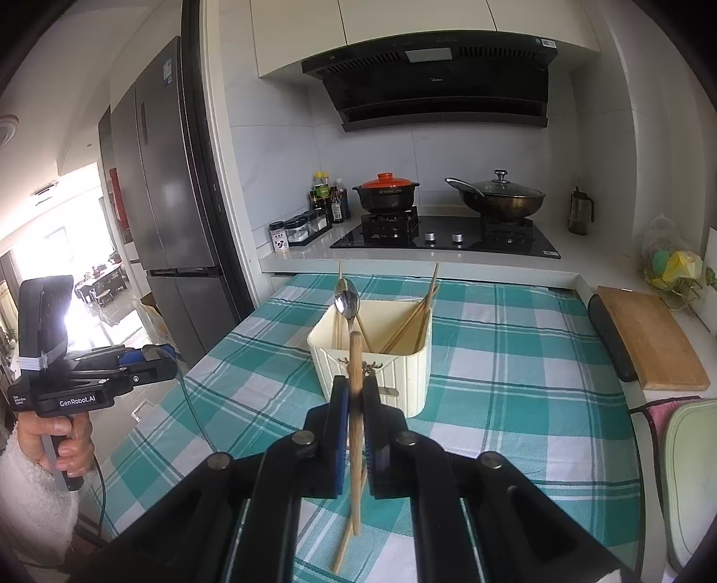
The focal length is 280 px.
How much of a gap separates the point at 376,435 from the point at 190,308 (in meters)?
1.340

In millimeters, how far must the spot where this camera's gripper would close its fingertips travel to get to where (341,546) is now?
225

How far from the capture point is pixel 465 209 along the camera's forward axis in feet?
3.394

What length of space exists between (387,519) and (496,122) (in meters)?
1.168

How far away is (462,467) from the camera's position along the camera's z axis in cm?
6.6

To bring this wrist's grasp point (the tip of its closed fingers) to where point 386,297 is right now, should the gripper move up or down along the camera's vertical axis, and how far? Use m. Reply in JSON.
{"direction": "up", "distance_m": 0.066}

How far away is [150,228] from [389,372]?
1306 mm

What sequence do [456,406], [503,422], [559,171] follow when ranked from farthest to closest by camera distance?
[559,171]
[456,406]
[503,422]

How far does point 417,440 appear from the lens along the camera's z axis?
0.246 ft

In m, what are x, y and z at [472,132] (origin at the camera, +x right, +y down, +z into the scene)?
(0.473, -0.708, 0.862)

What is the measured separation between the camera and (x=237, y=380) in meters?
0.464

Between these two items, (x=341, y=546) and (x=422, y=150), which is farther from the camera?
(x=422, y=150)

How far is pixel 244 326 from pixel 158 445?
1.172 ft

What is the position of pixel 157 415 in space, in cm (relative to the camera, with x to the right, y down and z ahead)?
(-36.5, 19.6, 39.0)

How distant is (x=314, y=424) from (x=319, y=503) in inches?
10.06

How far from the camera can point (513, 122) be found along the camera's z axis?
0.716 meters

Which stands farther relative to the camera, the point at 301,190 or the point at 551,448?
the point at 301,190

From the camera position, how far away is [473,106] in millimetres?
729

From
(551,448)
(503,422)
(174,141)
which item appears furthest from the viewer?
(174,141)

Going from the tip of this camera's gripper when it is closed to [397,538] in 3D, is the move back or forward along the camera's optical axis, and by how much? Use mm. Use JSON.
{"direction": "forward", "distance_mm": 83}

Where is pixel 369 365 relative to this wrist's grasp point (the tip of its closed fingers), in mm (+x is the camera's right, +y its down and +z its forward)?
(17, 28, 186)

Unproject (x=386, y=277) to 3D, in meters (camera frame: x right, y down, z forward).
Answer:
(0.087, -0.085, 0.721)

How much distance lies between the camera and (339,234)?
1.002 meters

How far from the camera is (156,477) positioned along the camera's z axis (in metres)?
0.278

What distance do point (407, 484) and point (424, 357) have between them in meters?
0.255

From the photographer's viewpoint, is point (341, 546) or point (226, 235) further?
point (226, 235)

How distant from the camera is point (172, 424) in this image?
375 millimetres
